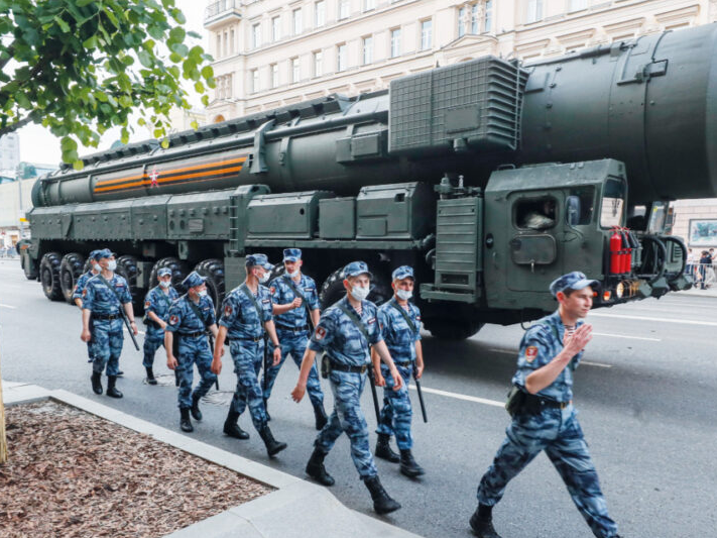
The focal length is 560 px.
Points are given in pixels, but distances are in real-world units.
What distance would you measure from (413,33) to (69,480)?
32.6 meters

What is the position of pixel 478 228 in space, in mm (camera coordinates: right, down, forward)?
(1388, -465, 6427)

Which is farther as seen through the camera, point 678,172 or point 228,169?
point 228,169

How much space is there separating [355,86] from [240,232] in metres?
27.7

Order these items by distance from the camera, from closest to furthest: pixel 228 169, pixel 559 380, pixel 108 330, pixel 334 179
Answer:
pixel 559 380
pixel 108 330
pixel 334 179
pixel 228 169

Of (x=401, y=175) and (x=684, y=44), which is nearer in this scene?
(x=684, y=44)

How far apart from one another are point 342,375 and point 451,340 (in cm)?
546

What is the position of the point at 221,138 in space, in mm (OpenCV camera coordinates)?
(-2607, -2486, 10964)

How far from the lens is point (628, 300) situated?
6046 mm

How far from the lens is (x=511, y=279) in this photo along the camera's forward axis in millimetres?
6228

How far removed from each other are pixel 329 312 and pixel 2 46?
240 cm

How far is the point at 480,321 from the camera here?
8288 millimetres

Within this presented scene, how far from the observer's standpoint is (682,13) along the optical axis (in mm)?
22398

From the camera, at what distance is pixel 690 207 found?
2283 cm

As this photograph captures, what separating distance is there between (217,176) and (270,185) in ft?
4.72

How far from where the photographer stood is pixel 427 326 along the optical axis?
9.17 m

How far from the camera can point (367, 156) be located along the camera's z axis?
7.74 m

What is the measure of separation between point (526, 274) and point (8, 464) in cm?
486

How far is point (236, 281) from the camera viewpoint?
9.81 metres

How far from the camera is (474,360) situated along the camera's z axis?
771 centimetres

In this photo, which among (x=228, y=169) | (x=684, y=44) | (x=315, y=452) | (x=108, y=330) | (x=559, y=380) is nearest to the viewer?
(x=559, y=380)

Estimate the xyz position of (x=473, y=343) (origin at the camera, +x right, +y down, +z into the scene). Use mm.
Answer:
(1842, 1194, 8904)

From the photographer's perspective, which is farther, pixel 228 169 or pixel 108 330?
pixel 228 169
